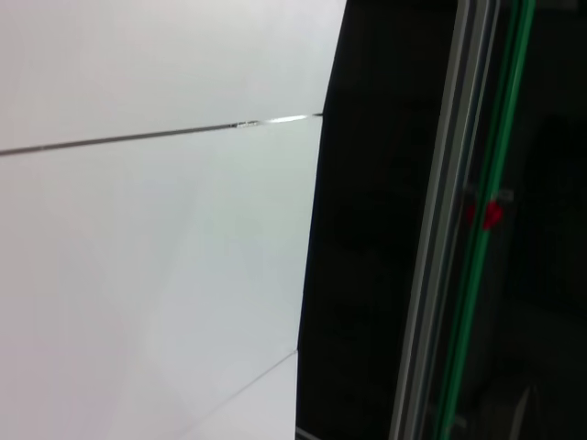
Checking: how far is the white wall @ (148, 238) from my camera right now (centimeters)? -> 61 centimeters
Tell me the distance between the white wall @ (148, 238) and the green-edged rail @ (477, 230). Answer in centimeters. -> 181 centimeters
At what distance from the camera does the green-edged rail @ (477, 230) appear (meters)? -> 2.19 meters
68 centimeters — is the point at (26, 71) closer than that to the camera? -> yes
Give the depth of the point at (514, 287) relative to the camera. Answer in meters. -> 2.37 meters
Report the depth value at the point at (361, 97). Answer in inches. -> 94 inches
